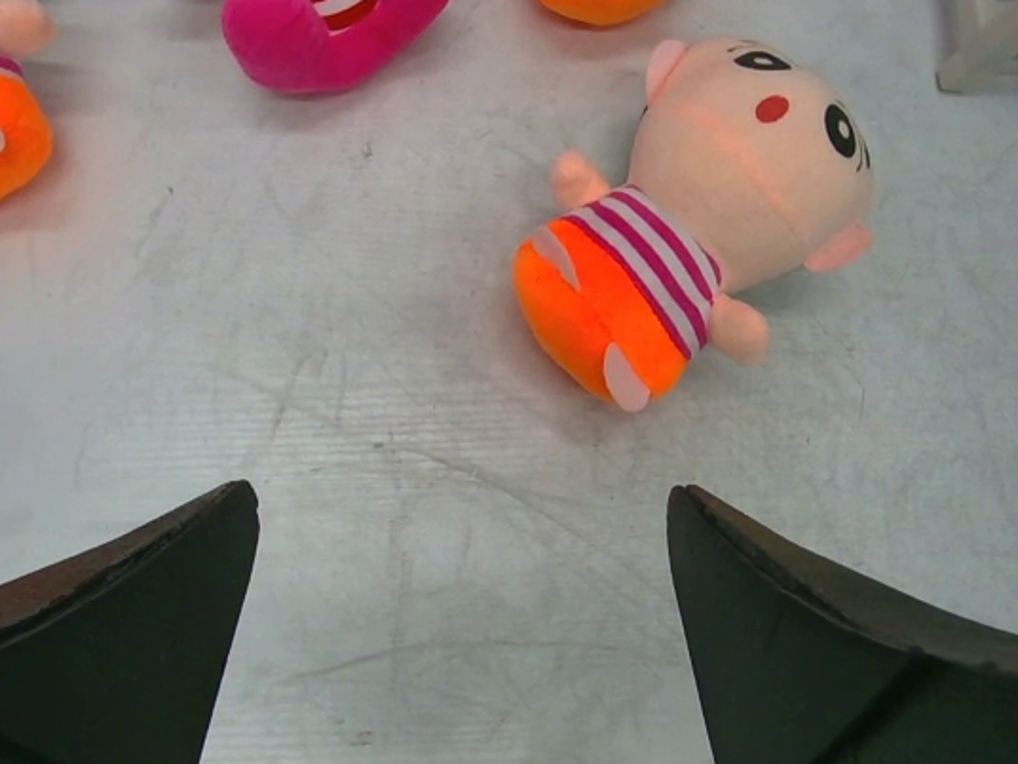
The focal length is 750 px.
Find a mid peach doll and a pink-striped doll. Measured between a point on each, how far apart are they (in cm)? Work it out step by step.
Mid peach doll: at (749, 187), depth ~ 29.2 cm
Pink-striped doll: at (318, 19), depth ~ 31.6 cm
Difference across the image ~ 19.2 cm
Depth difference = 31.6 - 29.2 = 2.4 cm
Total distance = sqrt(difference across the image**2 + depth difference**2) = sqrt(19.2**2 + 2.4**2) = 19.3 cm
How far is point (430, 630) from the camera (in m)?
0.339
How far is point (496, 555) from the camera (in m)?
0.347
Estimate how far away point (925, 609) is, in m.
0.084
